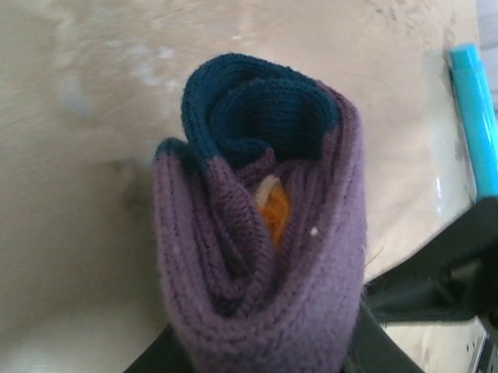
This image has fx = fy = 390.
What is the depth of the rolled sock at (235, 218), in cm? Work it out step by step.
Real size ≈ 3.9 cm
Edges: (154, 218), (365, 218)
Size in the image = 365 − 154 = 211 px
Distance from the camera = focal length × real size ÷ size in the image = 390 × 3.9 ÷ 211 = 7.2 cm
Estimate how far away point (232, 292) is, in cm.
6.5
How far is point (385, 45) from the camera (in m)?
0.278
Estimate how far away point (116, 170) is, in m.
0.110
